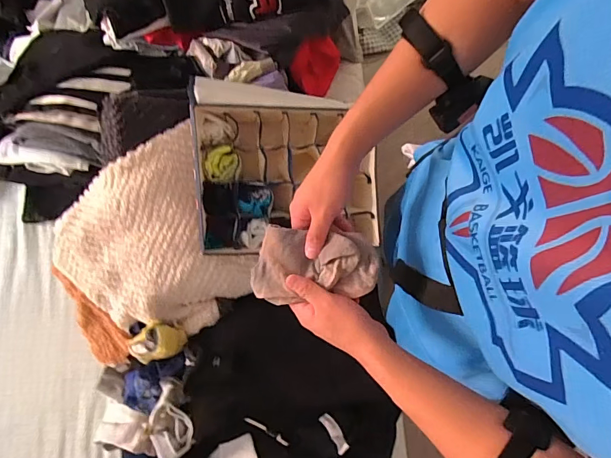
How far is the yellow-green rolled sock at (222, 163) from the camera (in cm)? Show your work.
Endpoints: (222, 145), (222, 182)
Actual size ≈ 6.4 cm
Apparent size = 182 - 145 = 37 px
Focal length ≈ 400 px
Distance = focal length · actual size / apparent size = 400 · 6.4 / 37 = 69.2 cm
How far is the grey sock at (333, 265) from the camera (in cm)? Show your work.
Endpoints: (253, 267), (377, 279)
Actual size ≈ 14.6 cm
Apparent size = √((377 - 253)² + (279 - 267)²) = 125 px
Distance = focal length · actual size / apparent size = 400 · 14.6 / 125 = 46.7 cm
